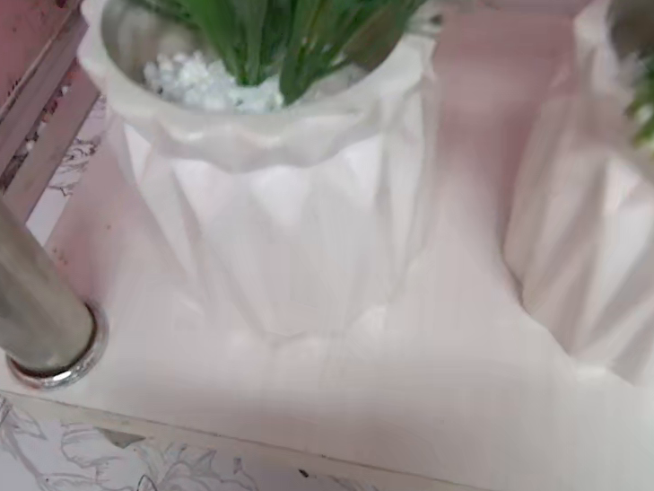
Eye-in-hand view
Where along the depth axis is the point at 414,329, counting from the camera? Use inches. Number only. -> 7.5
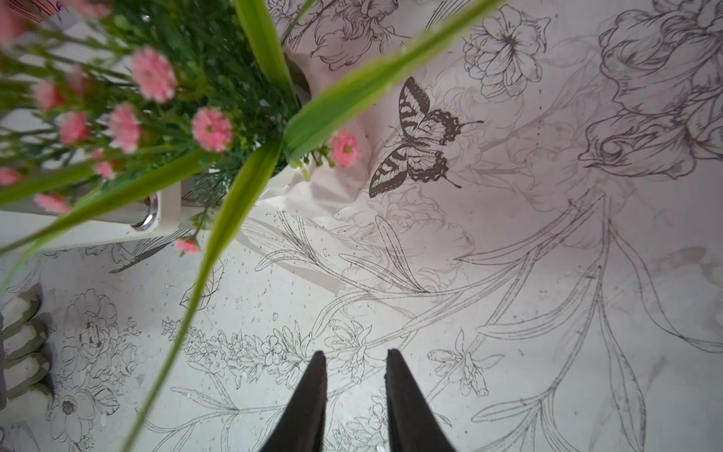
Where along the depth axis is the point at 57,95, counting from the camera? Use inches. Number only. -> 2.9
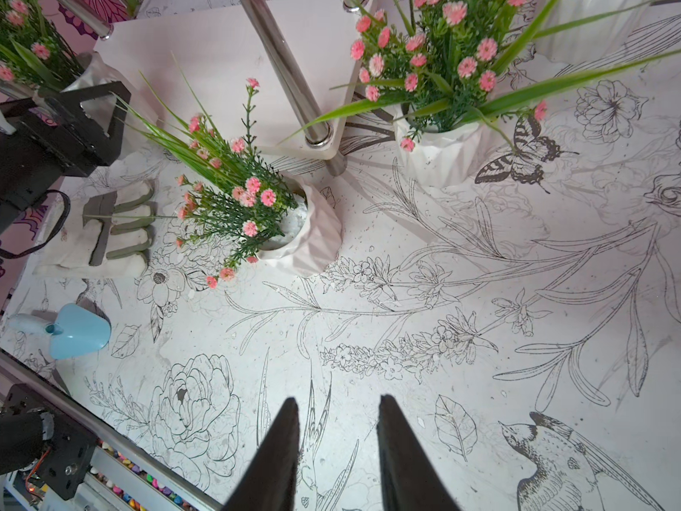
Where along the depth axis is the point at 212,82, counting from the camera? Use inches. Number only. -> 14.7
